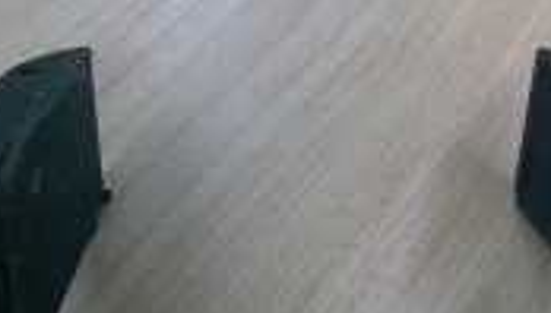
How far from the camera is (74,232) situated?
0.087m

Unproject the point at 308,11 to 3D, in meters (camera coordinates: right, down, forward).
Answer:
(0.006, -0.025, 0.119)

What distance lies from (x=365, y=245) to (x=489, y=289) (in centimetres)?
1.9

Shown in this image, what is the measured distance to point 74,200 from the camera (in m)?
0.085

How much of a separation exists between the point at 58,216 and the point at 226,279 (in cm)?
2.9

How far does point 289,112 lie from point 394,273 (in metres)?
0.030

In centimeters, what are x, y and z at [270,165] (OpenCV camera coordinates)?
(-0.1, 0.1, 10.8)

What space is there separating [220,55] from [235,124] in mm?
13

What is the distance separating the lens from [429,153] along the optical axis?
109 mm

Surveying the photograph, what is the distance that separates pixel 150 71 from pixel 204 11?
1.5cm

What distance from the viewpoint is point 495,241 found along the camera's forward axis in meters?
0.104

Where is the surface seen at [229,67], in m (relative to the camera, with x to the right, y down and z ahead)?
(-0.008, -0.015, 0.114)

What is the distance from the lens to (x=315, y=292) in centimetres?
10.0

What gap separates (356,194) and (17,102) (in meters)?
0.052

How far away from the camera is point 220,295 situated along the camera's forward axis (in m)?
0.100

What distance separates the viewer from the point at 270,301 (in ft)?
0.327

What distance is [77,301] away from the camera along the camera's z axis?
0.099 m

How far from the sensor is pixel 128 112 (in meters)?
0.111
